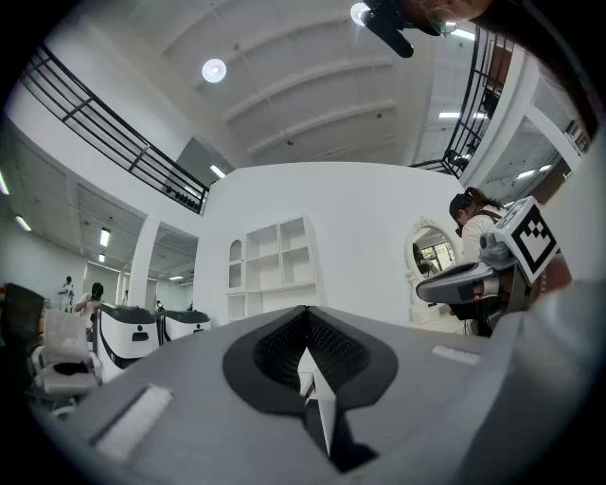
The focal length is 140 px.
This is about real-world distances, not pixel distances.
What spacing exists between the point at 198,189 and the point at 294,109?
3457 millimetres

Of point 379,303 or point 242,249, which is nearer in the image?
point 379,303

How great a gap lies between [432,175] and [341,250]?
1410mm

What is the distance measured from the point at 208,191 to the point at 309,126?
3.535 metres

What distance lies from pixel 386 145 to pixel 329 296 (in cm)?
591.8

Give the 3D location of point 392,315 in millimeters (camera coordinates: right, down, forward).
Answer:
(729, 632, 1004)

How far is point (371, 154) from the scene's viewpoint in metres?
4.756

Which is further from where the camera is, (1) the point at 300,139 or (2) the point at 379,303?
(1) the point at 300,139

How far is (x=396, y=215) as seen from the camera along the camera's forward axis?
4.145 feet

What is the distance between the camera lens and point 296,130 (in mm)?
3877

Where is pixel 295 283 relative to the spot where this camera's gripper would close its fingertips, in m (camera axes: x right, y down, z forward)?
(-0.084, 0.299, 1.023)

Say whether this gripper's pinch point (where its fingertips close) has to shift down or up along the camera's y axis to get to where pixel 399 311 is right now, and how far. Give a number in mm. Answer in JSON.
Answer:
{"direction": "down", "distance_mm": 540}

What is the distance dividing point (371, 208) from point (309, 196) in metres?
0.733

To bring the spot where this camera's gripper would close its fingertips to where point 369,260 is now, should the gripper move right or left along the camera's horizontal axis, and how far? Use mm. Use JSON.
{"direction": "right", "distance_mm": 574}

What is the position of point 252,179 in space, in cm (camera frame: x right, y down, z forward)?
(-88.4, -102.2, 219.6)

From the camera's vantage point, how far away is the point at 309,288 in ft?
4.336

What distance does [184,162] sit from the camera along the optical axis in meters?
2.999

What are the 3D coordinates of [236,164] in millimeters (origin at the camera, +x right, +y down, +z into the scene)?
(-2058, -2279, 3719)

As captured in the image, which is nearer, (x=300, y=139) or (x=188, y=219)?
(x=188, y=219)

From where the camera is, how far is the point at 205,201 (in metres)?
2.567

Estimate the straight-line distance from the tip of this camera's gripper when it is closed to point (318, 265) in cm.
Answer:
125.6

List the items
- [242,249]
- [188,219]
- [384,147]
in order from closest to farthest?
[242,249], [188,219], [384,147]

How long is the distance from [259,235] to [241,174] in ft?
5.136

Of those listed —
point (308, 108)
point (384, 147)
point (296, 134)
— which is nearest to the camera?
point (308, 108)

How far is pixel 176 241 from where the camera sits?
2.409 metres

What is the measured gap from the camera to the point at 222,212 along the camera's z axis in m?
2.158

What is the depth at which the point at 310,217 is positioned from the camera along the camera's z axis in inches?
61.66
